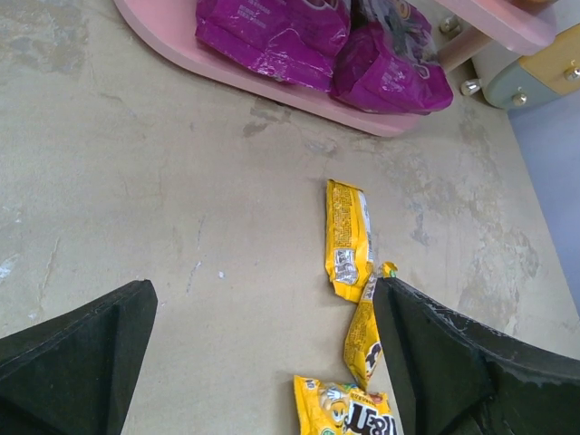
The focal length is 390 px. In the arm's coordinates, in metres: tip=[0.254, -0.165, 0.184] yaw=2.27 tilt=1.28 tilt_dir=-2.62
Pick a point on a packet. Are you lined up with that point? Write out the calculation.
Packet: at (340, 411)
Where the gripper would land if it went straight down: (152, 332)
Error right in the picture ≈ 0.153 m
Error up in the picture ≈ -0.056 m
Picture right, in the arm's axes = (cos(yaw), sin(yaw)) = (cos(2.27), sin(2.27)) = (-0.644, 0.765)
Picture up, in the arm's axes = (-sin(yaw), cos(yaw)) = (-0.765, -0.644)
Move = error right * picture right + error up * picture up = 0.153 * (-0.644, 0.765) + (-0.056) * (-0.765, -0.644) = (-0.056, 0.153) m
Target = tip + move = (0.254, -0.165) + (-0.056, 0.153) = (0.198, -0.012) m
Distance to move = sqrt((-0.056)^2 + 0.153^2) = 0.163 m
Lined up (within 0.02 m)? 0.163 >= 0.02, so no
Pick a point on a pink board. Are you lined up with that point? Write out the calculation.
Pink board: at (160, 18)
Where the gripper would land if it went straight down: (152, 332)
Error right in the picture ≈ -0.038 m (as if seen from straight overhead; perspective puts the point's pixel right of the landing spot)
Error up in the picture ≈ 0.257 m
Picture right, in the arm's axes = (cos(yaw), sin(yaw)) = (cos(2.27), sin(2.27)) = (-0.644, 0.765)
Picture up, in the arm's axes = (-sin(yaw), cos(yaw)) = (-0.765, -0.644)
Move = error right * picture right + error up * picture up = -0.038 * (-0.644, 0.765) + 0.257 * (-0.765, -0.644) = (-0.172, -0.195) m
Target = tip + move = (0.254, -0.165) + (-0.172, -0.195) = (0.082, -0.360) m
Distance to move = sqrt((-0.172)^2 + (-0.195)^2) = 0.260 m
Lined up (within 0.02 m)? 0.260 >= 0.02, so no
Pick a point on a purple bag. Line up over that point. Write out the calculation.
Purple bag: at (281, 36)
Where the gripper would land if it went straight down: (152, 332)
Error right in the picture ≈ 0.058 m
Error up in the picture ≈ 0.249 m
Picture right, in the arm's axes = (cos(yaw), sin(yaw)) = (cos(2.27), sin(2.27)) = (-0.644, 0.765)
Picture up, in the arm's axes = (-sin(yaw), cos(yaw)) = (-0.765, -0.644)
Move = error right * picture right + error up * picture up = 0.058 * (-0.644, 0.765) + 0.249 * (-0.765, -0.644) = (-0.228, -0.116) m
Target = tip + move = (0.254, -0.165) + (-0.228, -0.116) = (0.026, -0.281) m
Distance to move = sqrt((-0.228)^2 + (-0.116)^2) = 0.256 m
Lined up before the move (within 0.02 m)? 0.256 >= 0.02, so no
